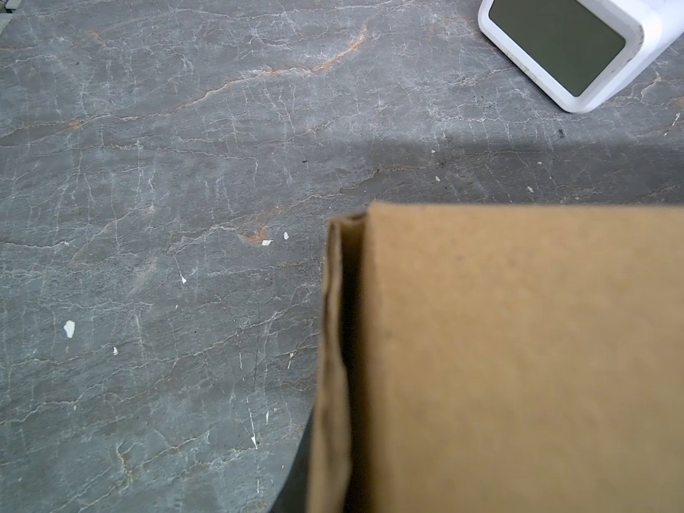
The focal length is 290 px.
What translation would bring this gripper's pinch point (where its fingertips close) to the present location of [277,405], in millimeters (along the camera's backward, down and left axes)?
(-77, 35, 38)

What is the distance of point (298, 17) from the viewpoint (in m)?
0.275

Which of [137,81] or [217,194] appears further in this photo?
[137,81]

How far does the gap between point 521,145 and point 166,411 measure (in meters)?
0.309

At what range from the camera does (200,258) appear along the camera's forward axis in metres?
0.200

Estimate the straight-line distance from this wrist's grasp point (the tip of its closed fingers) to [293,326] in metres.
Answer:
0.096

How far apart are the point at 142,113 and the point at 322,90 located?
6.03 inches

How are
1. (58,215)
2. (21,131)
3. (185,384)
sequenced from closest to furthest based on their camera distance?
(185,384)
(58,215)
(21,131)

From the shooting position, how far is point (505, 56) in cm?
26.4

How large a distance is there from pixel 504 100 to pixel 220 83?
0.826ft

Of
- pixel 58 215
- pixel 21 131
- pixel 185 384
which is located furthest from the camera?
pixel 21 131

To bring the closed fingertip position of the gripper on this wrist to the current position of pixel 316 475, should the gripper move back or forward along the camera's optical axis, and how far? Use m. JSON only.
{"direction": "back", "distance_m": 0.031}

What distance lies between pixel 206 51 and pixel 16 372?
0.872 feet

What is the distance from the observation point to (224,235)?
20.5cm

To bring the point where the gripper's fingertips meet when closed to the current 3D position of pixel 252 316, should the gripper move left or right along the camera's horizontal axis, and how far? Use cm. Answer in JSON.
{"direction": "left", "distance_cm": 5.8}

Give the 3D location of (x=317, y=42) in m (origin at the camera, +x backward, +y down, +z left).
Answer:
(-0.265, -0.191, 0.023)

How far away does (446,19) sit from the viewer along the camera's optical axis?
27.8 cm

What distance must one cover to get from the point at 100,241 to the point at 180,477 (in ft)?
0.499

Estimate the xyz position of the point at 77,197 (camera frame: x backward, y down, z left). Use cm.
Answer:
(-21.2, -4.1, 19.6)

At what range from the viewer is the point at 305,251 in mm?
203

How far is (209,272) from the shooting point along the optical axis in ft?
0.646

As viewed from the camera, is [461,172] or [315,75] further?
[315,75]

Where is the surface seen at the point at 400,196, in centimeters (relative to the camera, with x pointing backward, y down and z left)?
(-21.7, -4.4, -4.5)

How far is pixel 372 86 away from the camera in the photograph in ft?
0.819

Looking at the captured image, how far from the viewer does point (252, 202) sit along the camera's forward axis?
213 mm

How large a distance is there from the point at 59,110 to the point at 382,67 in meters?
0.279

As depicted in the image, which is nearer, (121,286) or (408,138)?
(121,286)
